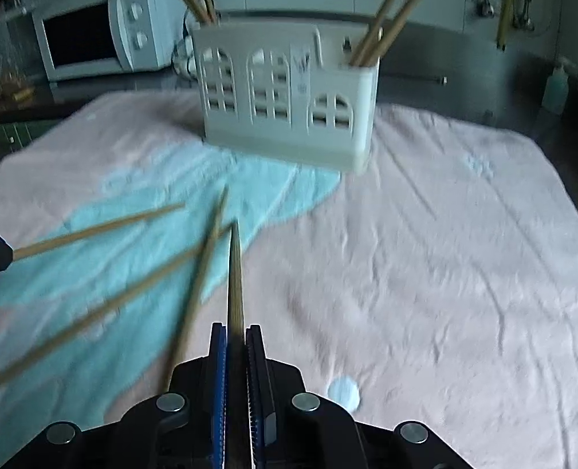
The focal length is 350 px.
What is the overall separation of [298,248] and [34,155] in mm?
416

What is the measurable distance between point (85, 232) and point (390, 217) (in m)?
0.270

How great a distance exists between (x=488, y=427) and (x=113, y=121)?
1.906 ft

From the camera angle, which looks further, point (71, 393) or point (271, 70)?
point (271, 70)

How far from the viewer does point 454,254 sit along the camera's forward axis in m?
0.267

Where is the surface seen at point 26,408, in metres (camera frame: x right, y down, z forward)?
(-0.157, 0.109, 0.152)

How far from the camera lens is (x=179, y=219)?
11.53 inches

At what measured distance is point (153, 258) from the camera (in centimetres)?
25.5

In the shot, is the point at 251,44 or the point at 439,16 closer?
the point at 251,44

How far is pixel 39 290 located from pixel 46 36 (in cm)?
94.2

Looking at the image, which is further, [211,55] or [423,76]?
[423,76]

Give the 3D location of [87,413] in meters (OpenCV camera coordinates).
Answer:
(-0.112, 0.104, 0.159)

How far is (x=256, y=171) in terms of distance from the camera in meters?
0.355

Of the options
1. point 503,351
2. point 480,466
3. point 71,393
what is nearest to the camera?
point 480,466

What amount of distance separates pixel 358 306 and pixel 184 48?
0.771m

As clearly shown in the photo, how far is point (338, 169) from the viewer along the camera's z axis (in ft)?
1.173

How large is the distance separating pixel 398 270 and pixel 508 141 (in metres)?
0.368

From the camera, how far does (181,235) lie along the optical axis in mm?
277

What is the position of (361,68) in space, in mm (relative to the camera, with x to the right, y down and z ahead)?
(70, -149, 291)

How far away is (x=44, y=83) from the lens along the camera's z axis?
2.787 feet

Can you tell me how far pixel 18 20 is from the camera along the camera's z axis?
2.466ft

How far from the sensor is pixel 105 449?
0.057 m

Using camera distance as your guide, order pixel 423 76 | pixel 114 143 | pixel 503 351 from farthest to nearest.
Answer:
pixel 423 76, pixel 114 143, pixel 503 351
